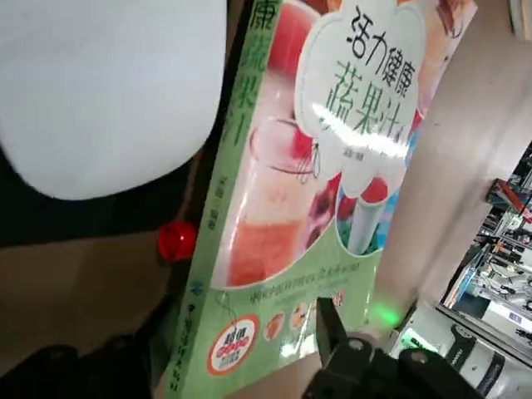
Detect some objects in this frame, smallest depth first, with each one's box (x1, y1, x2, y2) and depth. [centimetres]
1. white rounded board: [0, 0, 226, 200], 7.2 cm
2. red plastic cap: [158, 222, 197, 262], 12.9 cm

